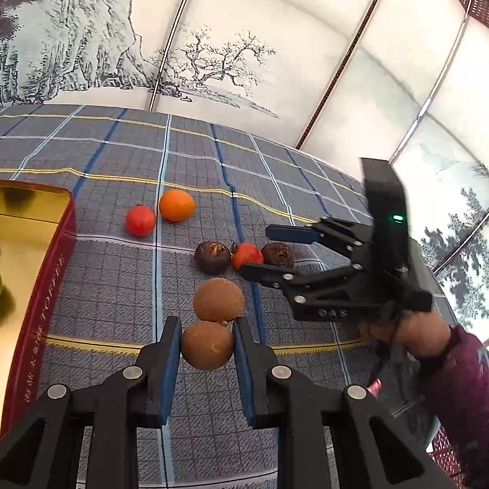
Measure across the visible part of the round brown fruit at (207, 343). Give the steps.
Actual size ≈ 2.2 cm
Edge pixels: (207, 320), (207, 371)
Apparent size = 371 - 320 = 51 px
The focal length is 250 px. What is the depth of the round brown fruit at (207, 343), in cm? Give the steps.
Distance from the camera = focal length × actual size / apparent size = 250 × 2.2 / 51 = 10.8 cm
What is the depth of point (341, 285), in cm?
17.6
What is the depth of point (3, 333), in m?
0.148
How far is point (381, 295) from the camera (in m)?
0.155
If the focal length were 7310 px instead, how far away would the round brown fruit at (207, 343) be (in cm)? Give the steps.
Distance from the camera = focal length × actual size / apparent size = 7310 × 2.2 / 51 = 315.3 cm
